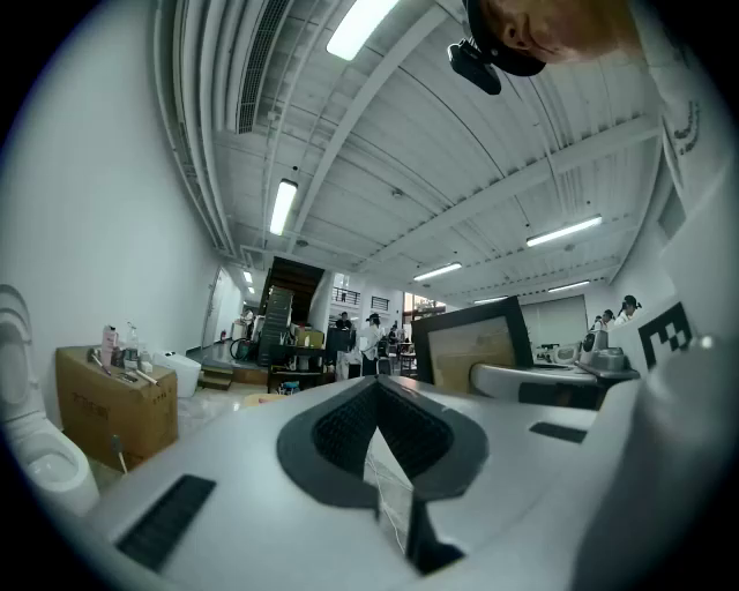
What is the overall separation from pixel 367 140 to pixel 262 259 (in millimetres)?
3752

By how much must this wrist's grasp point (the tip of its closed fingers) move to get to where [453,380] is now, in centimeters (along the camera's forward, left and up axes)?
(3.8, -6.8, -3.2)

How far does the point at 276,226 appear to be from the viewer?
220.6cm

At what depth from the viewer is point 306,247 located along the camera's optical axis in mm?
3505

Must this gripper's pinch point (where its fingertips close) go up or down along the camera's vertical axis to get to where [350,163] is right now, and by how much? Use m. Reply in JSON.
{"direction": "up", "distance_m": 1.429}

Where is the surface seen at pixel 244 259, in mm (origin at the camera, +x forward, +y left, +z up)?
(3526, 3041, 768)

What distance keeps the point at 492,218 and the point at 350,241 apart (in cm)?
241.1

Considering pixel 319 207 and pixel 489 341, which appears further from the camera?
pixel 319 207

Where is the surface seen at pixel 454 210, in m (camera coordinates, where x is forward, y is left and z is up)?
(2.052, -1.065, 1.068)

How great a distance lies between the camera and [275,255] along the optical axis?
3372 millimetres

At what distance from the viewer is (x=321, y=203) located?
2.242 metres

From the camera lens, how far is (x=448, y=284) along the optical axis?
493.0cm

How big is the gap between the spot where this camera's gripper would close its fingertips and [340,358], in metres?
3.665

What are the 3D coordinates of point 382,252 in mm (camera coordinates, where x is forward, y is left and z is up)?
(3343, -185, 772)

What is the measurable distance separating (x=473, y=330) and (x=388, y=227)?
276.7cm

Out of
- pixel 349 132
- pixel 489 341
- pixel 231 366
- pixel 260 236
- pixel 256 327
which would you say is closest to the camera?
pixel 489 341

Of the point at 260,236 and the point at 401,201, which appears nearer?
the point at 401,201

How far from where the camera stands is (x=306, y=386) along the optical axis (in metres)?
3.114

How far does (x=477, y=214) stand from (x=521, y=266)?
7.650 ft

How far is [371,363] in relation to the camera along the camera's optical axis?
316.7cm

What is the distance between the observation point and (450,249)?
10.220 ft

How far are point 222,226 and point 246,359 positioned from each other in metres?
2.737

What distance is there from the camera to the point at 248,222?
2.603 meters

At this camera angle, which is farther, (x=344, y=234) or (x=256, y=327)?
(x=256, y=327)

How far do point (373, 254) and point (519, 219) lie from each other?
268.5 cm

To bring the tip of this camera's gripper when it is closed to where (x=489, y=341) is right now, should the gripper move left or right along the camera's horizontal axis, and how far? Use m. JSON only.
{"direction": "right", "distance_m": 0.099}

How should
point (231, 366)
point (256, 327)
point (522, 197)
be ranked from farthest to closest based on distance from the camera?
point (256, 327) → point (231, 366) → point (522, 197)
